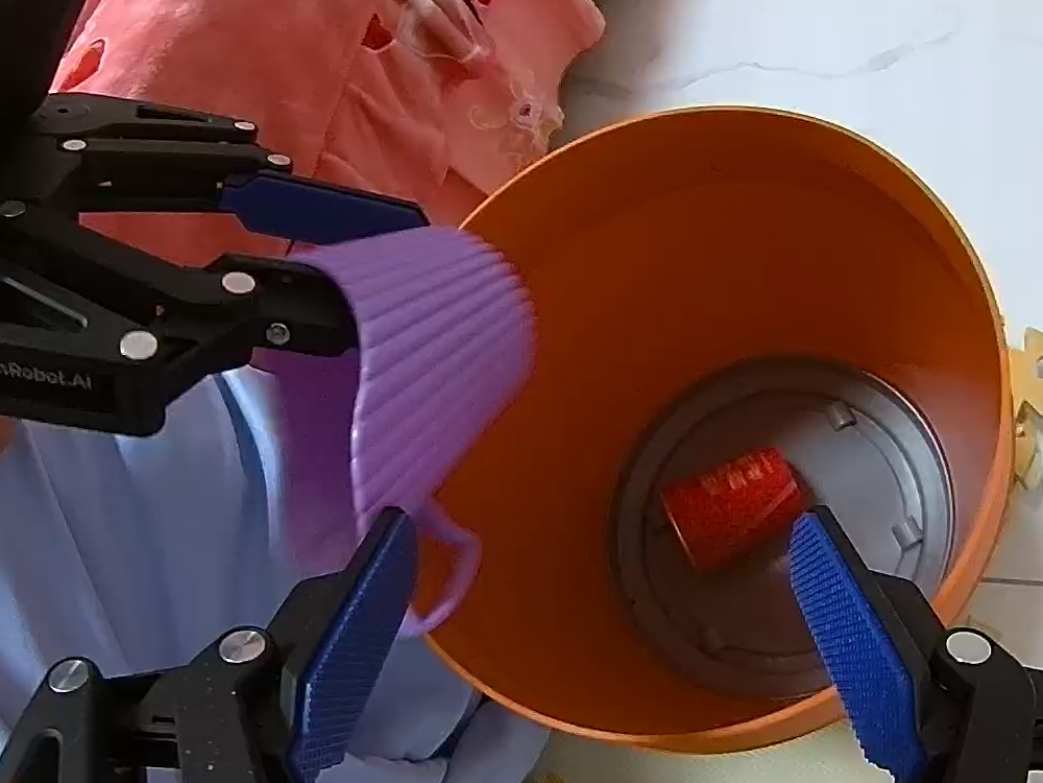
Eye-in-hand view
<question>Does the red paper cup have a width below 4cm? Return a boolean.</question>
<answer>False</answer>
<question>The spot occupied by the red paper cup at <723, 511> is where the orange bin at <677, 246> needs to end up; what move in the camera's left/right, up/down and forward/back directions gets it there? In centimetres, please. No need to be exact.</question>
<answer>Right: 4cm / down: 16cm / forward: 9cm</answer>
